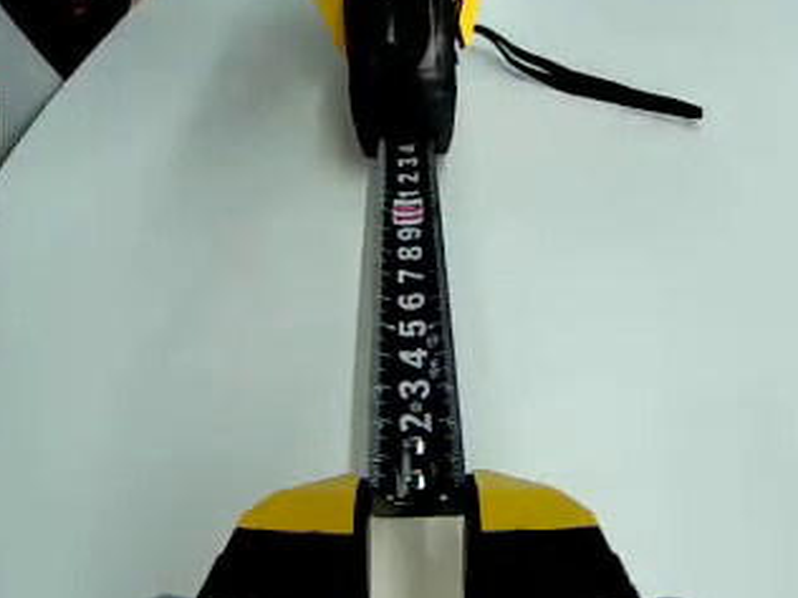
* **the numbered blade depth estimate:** 12.5 centimetres.
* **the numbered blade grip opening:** 2.3 centimetres.
